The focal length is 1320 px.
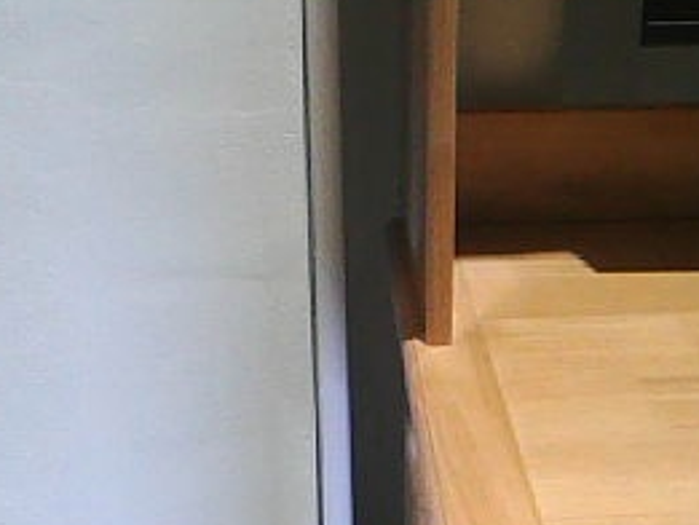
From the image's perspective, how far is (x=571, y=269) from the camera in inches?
33.52

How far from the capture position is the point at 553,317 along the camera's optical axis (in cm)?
77.8

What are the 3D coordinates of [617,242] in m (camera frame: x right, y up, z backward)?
(0.183, 0.014, -0.900)

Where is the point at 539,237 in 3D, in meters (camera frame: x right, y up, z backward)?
(0.132, 0.017, -0.911)

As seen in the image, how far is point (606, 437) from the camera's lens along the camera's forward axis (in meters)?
0.629

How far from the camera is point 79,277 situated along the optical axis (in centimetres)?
72.6

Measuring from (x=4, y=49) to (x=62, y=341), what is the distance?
0.162m

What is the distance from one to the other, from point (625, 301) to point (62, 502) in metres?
0.354

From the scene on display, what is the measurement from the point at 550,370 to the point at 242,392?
0.574 feet

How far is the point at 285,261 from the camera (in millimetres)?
723

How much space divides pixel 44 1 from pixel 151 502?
0.290m

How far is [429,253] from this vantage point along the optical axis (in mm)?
731

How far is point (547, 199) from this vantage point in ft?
3.096

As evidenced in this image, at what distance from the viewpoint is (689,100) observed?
3.212 feet

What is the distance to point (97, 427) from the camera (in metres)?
0.758

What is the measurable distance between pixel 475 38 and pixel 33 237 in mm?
382

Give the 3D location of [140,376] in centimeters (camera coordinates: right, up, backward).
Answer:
(-11.7, -6.4, -74.7)
